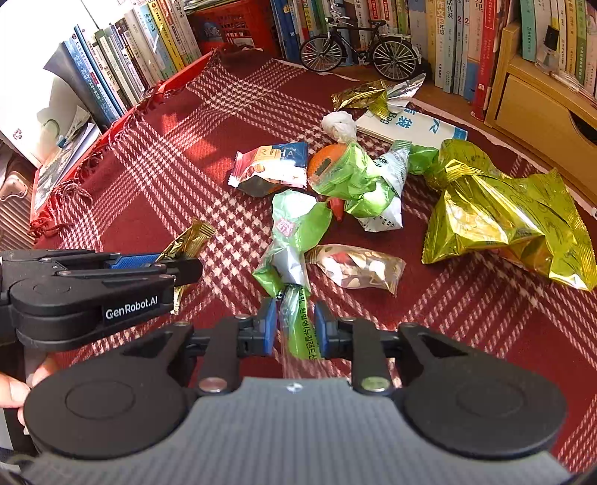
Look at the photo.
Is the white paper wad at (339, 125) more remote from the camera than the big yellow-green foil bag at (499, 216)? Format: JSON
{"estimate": true}
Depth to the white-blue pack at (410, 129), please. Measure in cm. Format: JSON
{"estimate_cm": 26.9}
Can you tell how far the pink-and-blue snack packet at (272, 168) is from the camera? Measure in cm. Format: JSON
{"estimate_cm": 24.2}
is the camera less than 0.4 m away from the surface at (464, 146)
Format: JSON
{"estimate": true}
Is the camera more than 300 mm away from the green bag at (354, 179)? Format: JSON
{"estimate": false}
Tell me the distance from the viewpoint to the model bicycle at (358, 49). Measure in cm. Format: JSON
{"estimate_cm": 34.2}
